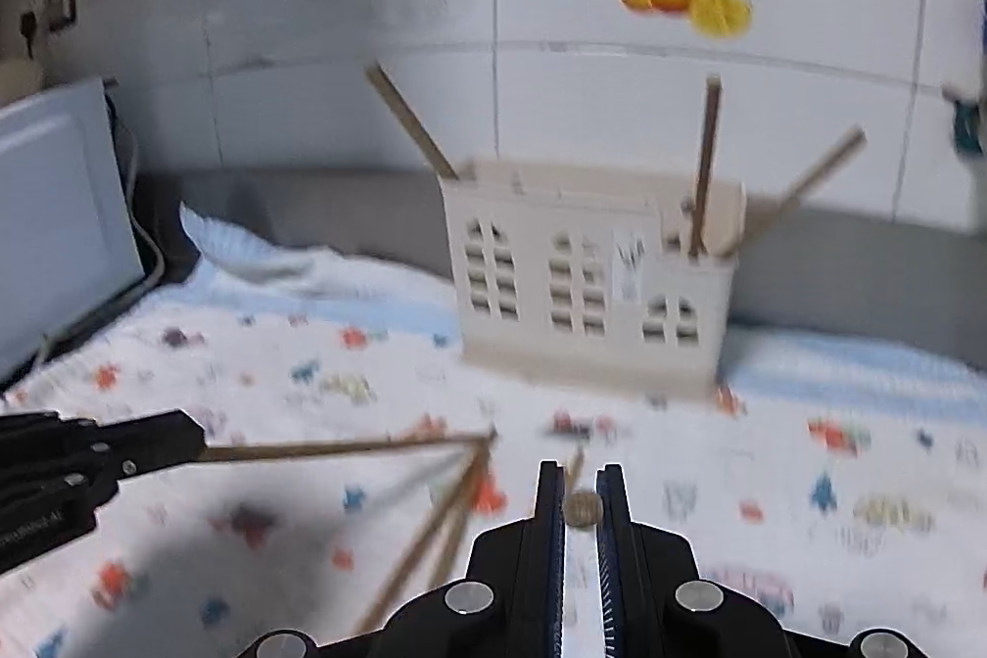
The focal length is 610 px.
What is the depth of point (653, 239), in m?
0.35
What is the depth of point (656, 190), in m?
0.40
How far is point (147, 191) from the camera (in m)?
0.58
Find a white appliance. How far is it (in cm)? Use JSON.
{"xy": [70, 236], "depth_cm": 45.9}
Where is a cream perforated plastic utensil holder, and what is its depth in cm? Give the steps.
Location: (576, 280)
Edges: (452, 262), (729, 291)
Apparent span = √((729 - 452)² + (291 - 262)²) = 279 px
Actual span ≈ 18.6 cm
Distance = focal length × actual span / apparent span = 610 × 18.6 / 279 = 40.7 cm
